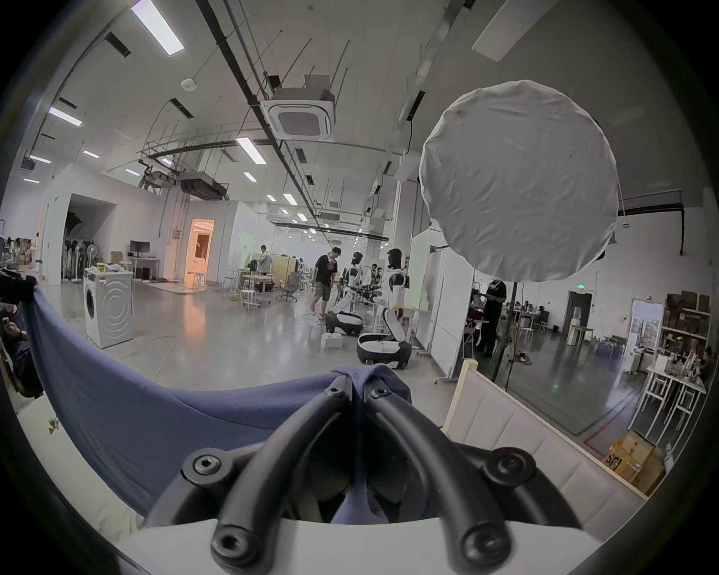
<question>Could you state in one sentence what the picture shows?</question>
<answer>The picture shows a black gripper grasping blue-purple cloth in a large, bright workspace where people and humanoid robots can be seen in the background.</answer>
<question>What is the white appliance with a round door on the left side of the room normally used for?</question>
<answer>It is normally used for washing clothes.</answer>
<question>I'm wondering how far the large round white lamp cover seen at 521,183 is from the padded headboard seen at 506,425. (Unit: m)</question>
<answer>0.83</answer>
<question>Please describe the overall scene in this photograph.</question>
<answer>The photograph shows a spacious indoor workspace with white walls, a glossy grey floor and rows of ceiling lights, seen through a wide-angle lens. In the foreground, a black gripper holds a piece of blue-purple fabric, while a large round white cover on a stand rises to the right. People, humanoid robots, tables and stools are visible in the background.</answer>
